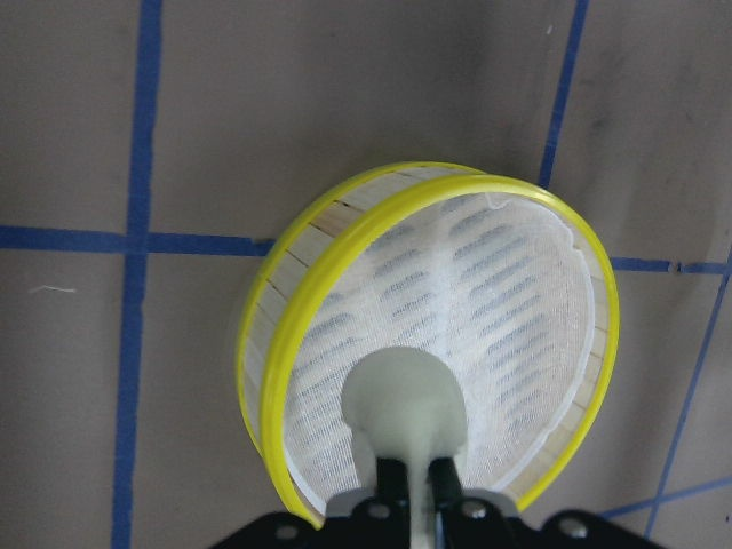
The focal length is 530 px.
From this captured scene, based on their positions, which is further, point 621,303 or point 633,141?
point 621,303

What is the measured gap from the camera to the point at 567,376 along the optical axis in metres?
0.351

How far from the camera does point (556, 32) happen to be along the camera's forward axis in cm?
32.4

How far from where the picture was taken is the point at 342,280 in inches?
10.65

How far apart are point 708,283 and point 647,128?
171mm

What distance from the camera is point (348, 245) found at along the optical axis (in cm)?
23.1

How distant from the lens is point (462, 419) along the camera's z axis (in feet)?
0.516

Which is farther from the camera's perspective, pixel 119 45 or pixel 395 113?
pixel 395 113

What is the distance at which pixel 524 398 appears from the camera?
0.354 meters

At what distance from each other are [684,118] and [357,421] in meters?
0.373

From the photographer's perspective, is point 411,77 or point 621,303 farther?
point 621,303

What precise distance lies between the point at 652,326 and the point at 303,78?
1.164ft

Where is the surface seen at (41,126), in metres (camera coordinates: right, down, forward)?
(-0.140, -0.062, 0.223)

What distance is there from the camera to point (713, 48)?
1.277 feet

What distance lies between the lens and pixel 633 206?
0.395 metres

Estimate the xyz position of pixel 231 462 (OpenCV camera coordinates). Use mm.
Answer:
(-80, 109, 304)

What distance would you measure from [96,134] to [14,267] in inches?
2.71

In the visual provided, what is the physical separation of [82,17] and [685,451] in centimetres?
59.9

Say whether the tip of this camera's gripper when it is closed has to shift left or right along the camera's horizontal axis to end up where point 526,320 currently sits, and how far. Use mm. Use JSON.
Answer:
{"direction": "right", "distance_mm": 88}

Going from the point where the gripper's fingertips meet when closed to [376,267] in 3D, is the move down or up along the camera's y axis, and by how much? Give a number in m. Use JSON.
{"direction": "up", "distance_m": 0.062}

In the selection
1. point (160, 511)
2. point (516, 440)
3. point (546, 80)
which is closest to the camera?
point (160, 511)

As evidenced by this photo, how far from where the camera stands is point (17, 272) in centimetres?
23.4

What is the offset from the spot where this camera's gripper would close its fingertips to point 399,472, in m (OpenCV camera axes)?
(-0.005, -0.008, -0.028)

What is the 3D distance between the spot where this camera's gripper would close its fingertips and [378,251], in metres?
0.135

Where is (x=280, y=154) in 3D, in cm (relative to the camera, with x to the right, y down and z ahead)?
(-4.6, -6.1, 27.0)

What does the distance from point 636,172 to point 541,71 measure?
0.119 m

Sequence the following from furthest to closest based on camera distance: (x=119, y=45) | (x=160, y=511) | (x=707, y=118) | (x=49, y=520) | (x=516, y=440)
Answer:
(x=707, y=118) > (x=516, y=440) > (x=160, y=511) > (x=49, y=520) > (x=119, y=45)
